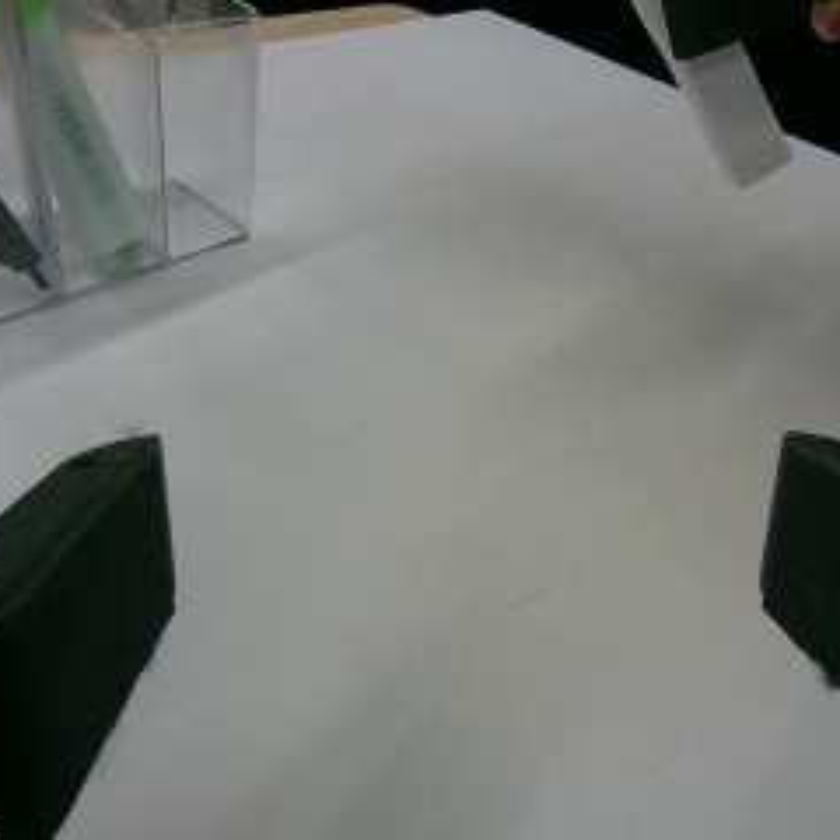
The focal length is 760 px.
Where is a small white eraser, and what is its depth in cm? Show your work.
Location: (722, 89)
Endpoints: (686, 96), (747, 63)
Size in the image = sqrt((747 - 686)^2 + (96 - 63)^2) = 69 px
Real size ≈ 2.2 cm
Distance = focal length * real size / size in the image = 760 * 2.2 / 69 = 24.2 cm
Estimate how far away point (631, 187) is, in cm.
41.7
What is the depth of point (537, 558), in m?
0.215
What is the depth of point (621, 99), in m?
0.529
